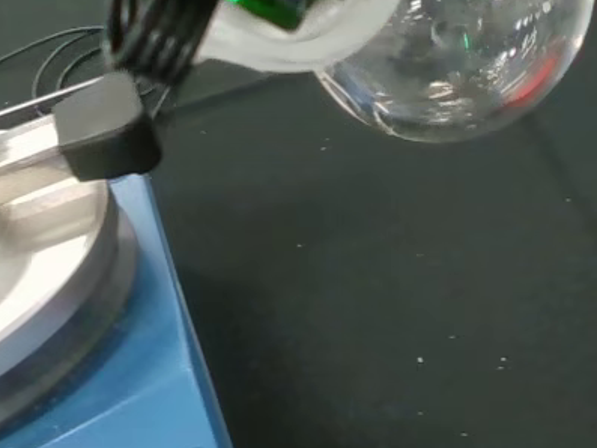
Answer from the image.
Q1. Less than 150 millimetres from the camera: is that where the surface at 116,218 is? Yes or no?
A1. no

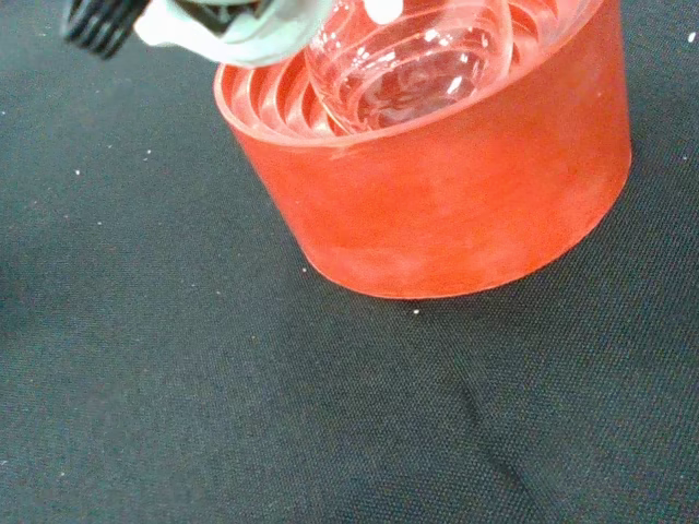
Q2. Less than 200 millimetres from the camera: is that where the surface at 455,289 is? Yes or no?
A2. yes

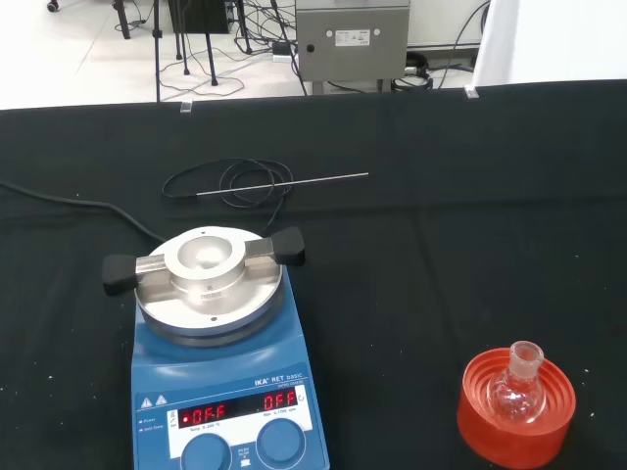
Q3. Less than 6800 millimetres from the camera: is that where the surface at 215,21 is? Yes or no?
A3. yes

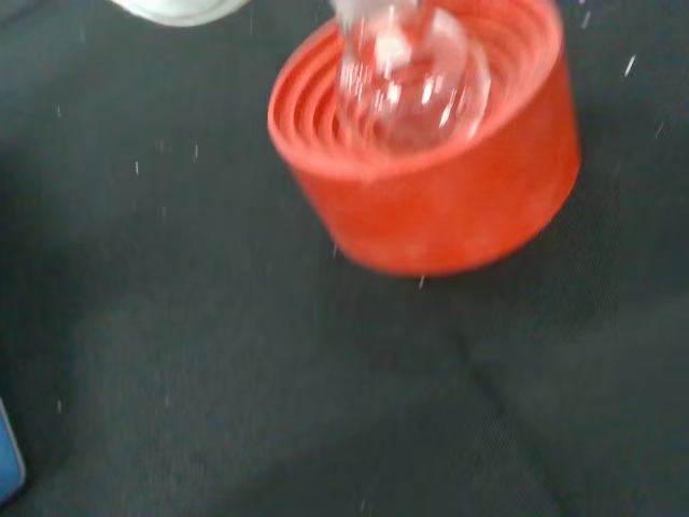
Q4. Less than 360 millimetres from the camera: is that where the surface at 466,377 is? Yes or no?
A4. yes

